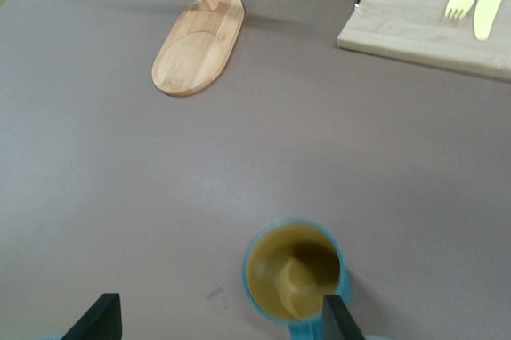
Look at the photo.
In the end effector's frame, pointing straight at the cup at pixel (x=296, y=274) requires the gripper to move down.
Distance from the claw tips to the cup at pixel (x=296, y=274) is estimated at 8.4 inches.
